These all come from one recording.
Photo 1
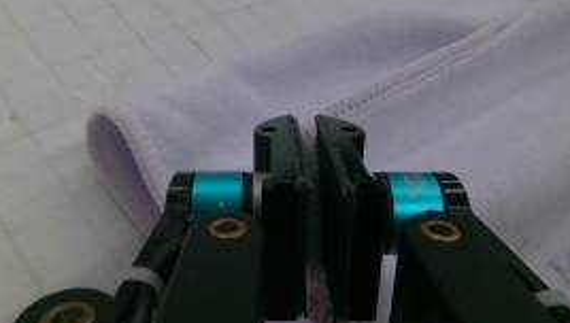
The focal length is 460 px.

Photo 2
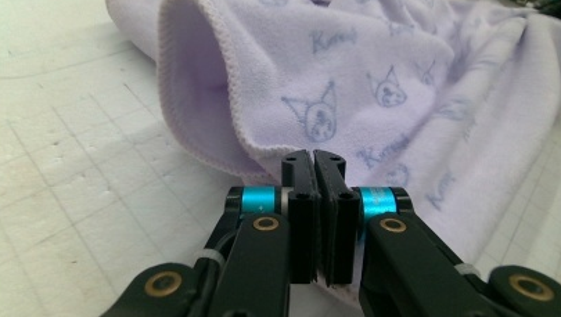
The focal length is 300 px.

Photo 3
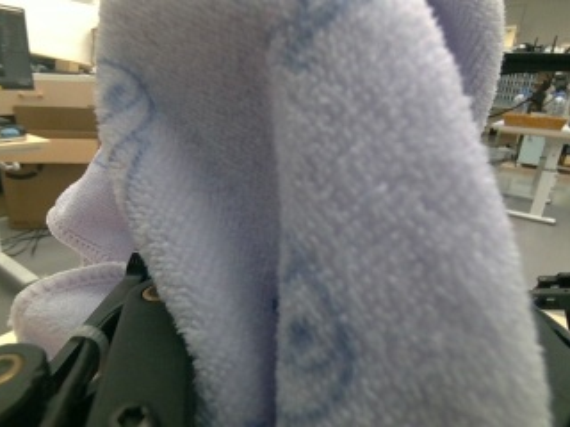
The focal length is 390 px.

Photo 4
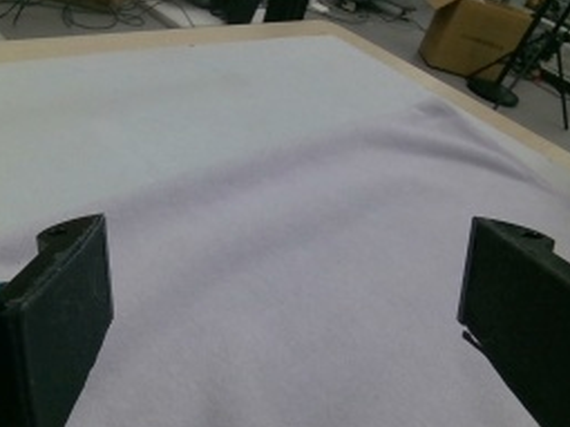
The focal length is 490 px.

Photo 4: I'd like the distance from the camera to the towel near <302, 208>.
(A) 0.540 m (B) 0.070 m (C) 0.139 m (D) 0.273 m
(D) 0.273 m
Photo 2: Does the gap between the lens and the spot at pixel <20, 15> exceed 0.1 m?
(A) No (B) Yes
(B) Yes
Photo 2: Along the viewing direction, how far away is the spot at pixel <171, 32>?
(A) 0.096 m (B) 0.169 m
(A) 0.096 m
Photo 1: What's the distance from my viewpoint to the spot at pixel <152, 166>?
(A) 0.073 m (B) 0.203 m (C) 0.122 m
(C) 0.122 m
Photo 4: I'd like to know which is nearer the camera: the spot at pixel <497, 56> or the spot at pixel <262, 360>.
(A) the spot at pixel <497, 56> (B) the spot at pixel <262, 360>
(B) the spot at pixel <262, 360>
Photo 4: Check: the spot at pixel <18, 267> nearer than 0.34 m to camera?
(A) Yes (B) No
(A) Yes
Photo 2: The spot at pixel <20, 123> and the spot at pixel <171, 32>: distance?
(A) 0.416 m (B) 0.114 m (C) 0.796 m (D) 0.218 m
(B) 0.114 m
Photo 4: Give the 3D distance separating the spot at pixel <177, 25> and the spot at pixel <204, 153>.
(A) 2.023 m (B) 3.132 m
(A) 2.023 m
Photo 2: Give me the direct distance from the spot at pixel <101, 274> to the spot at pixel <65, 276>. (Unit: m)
0.012 m
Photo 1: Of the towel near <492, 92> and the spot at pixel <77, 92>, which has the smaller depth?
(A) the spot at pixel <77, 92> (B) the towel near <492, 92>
(A) the spot at pixel <77, 92>
